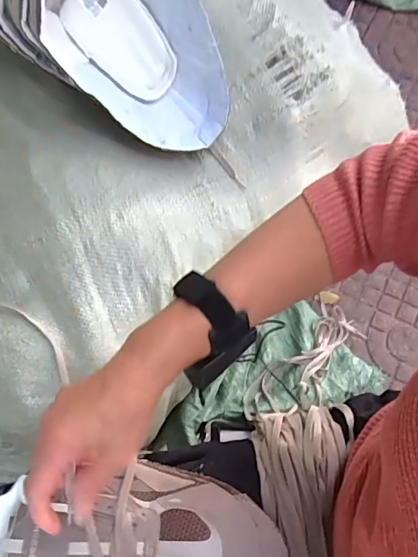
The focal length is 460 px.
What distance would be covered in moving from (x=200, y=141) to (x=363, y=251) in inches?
12.64

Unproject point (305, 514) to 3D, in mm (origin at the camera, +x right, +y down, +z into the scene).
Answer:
(87, 211, 375)

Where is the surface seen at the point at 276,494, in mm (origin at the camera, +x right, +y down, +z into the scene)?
(62, 199, 389)

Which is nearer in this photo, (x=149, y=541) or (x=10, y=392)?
(x=149, y=541)

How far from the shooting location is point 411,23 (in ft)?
4.41

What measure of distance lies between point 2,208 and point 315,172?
16.04 inches

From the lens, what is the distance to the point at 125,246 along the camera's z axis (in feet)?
1.83

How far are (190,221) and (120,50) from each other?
19.7 centimetres

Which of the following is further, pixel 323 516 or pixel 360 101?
pixel 360 101

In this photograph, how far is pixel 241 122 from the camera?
65.0cm

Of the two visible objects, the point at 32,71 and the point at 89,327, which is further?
the point at 32,71

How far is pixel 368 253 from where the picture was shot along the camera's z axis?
0.36 meters

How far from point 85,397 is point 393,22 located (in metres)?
1.38

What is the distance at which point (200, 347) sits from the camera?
335 millimetres

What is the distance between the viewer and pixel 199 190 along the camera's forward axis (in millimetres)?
620

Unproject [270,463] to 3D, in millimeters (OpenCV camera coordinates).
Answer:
(58, 177, 409)

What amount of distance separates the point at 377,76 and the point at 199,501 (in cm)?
68.9

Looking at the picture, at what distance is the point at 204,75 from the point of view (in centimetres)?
60.0

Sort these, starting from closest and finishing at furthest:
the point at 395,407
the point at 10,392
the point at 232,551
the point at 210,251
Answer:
1. the point at 395,407
2. the point at 232,551
3. the point at 10,392
4. the point at 210,251

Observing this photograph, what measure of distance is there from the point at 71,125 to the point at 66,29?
9.1 centimetres

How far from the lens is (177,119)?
0.62m

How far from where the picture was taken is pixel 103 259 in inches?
21.52

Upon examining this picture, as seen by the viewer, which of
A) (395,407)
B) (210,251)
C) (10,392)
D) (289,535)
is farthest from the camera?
(210,251)
